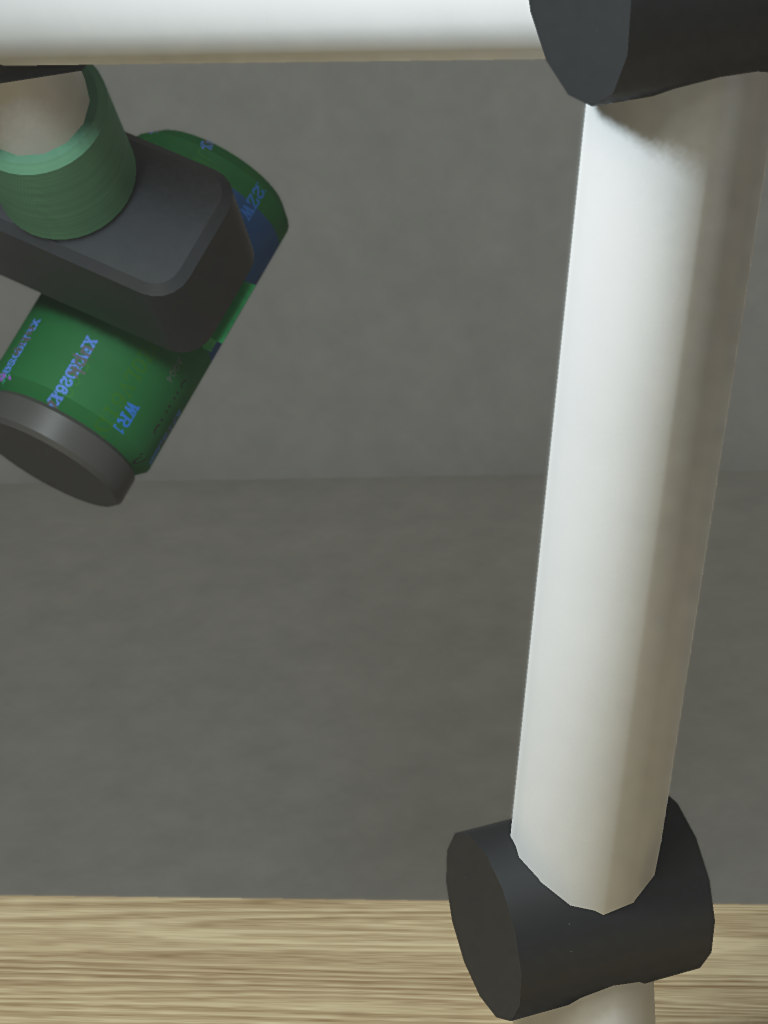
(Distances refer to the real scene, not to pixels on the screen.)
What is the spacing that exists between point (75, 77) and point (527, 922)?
37.9 cm

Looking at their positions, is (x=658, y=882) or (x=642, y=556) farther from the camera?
(x=658, y=882)

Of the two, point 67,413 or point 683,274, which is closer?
point 683,274

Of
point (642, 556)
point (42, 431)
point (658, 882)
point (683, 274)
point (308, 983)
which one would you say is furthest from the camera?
point (42, 431)

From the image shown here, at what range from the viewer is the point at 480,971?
0.774 meters

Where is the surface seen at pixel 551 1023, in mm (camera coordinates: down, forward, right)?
(145, 766, 48)

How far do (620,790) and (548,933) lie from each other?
0.172 ft

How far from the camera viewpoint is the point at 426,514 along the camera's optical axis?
3545 millimetres

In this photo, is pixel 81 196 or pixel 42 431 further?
pixel 42 431

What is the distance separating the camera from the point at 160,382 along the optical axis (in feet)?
3.676

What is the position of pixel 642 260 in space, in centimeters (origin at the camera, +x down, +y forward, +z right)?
(-5.7, 60.8, 5.8)

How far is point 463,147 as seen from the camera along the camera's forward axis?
348.4 centimetres

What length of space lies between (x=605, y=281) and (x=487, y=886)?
209mm

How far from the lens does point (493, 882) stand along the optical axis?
746 millimetres

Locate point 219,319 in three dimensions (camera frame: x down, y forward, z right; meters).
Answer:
(-0.076, 1.069, -0.065)

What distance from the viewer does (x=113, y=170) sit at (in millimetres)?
1005

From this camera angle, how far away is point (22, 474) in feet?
12.316

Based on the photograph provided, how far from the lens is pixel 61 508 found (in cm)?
366.1

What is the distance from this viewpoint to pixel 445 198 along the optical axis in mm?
3514

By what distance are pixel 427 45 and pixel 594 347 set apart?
89 millimetres

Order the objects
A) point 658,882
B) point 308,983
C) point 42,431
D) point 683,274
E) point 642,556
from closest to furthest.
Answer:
point 683,274
point 642,556
point 658,882
point 308,983
point 42,431

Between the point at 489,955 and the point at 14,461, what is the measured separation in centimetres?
46.2

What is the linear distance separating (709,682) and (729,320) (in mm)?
2433
